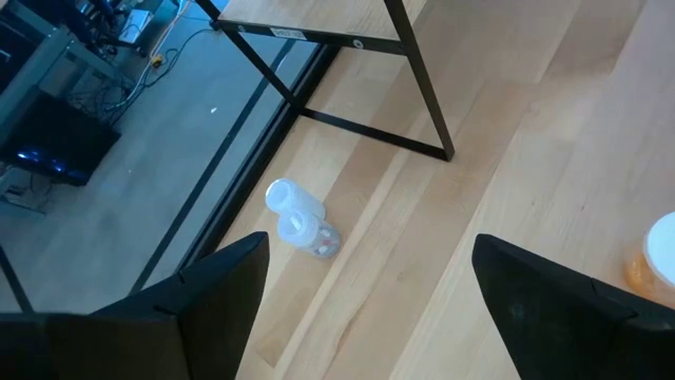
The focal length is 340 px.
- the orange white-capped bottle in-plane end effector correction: Right 0.15 m, down 0.04 m.
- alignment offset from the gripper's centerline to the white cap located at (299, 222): Left 0.05 m, down 0.07 m.
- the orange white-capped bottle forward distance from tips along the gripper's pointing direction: 0.06 m.
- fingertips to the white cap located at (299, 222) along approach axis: 0.17 m.
